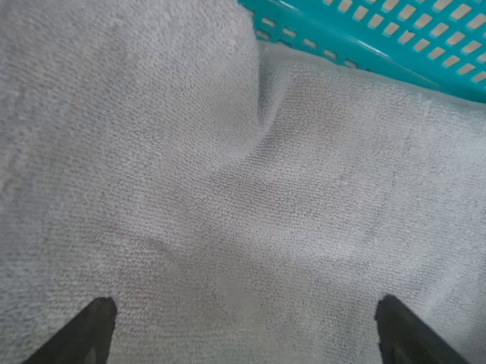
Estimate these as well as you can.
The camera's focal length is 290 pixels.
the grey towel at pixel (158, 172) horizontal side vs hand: left
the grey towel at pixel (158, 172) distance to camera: 13.5 cm
